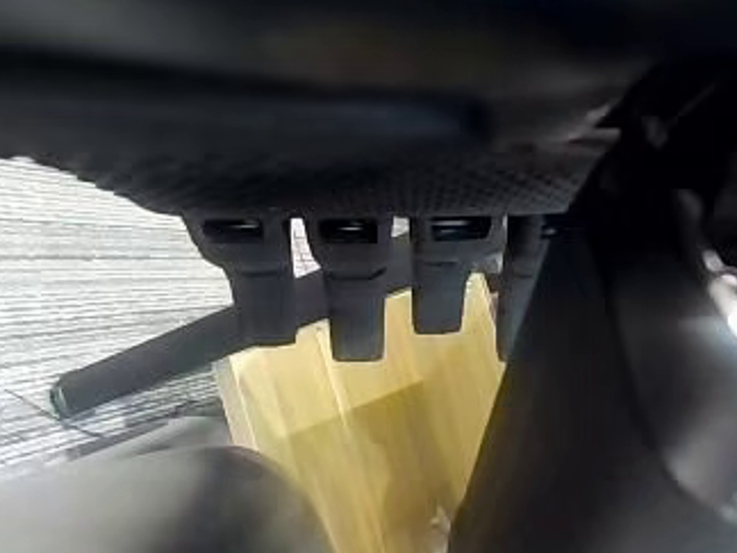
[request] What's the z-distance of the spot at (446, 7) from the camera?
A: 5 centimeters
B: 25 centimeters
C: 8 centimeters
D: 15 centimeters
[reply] A
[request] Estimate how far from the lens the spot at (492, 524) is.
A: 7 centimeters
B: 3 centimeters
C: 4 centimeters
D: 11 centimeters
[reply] A
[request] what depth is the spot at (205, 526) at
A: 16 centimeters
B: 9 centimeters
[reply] A
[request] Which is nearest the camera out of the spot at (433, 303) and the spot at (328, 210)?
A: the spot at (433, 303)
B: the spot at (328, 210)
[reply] B
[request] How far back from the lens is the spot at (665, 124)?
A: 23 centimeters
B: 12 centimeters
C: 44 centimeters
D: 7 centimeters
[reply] D
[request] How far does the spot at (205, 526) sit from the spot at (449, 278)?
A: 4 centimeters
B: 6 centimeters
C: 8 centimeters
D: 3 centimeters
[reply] C
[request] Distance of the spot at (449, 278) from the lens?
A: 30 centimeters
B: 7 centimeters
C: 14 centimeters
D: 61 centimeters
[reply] C
